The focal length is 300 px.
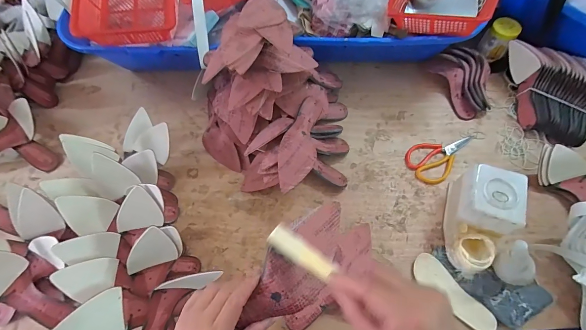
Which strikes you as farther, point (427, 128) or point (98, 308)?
point (427, 128)

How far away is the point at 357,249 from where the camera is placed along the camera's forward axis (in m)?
0.61

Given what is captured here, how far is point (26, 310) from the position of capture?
60.3cm

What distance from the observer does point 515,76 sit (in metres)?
0.83

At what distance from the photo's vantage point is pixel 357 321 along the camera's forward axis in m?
0.27

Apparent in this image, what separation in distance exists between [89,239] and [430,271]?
0.67 metres

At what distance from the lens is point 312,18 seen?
791 millimetres

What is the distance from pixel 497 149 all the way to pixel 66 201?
979 mm

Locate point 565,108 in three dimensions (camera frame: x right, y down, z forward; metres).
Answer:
(0.692, -0.144, 0.759)

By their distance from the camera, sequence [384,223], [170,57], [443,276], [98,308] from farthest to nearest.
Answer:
[170,57] > [384,223] > [443,276] > [98,308]

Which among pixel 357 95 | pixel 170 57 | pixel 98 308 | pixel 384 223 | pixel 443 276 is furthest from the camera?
pixel 357 95

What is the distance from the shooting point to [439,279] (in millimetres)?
616

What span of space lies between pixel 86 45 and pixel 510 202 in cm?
105.9

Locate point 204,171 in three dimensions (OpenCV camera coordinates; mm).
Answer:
(-226, 16, 767)

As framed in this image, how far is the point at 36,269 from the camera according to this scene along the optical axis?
62.7 centimetres

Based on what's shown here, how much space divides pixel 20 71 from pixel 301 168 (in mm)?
829

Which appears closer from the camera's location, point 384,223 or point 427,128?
point 384,223

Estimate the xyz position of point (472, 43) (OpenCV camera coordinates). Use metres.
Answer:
(0.539, -0.364, 0.897)

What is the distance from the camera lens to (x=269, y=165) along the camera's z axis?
0.65 meters

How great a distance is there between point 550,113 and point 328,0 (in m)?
0.62

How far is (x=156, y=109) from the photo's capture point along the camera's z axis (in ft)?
2.88

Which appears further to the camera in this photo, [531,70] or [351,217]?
[531,70]

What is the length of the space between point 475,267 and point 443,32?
0.53 metres
